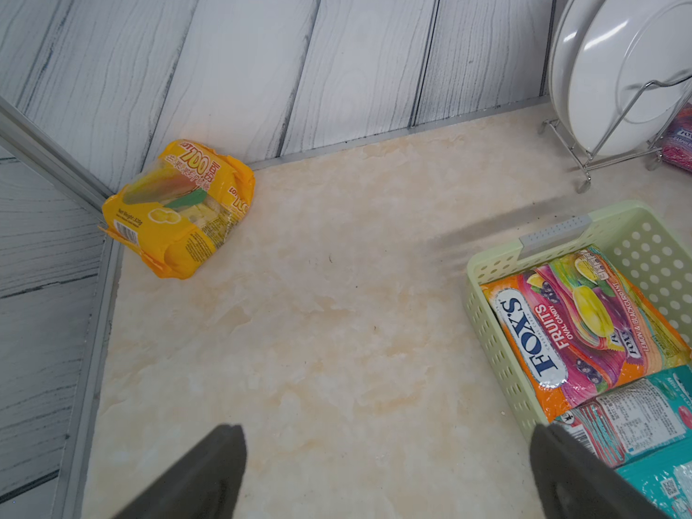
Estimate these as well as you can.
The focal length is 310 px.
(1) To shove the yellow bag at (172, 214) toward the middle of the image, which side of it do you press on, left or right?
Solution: left
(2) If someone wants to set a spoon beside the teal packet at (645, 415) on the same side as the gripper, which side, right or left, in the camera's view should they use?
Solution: left
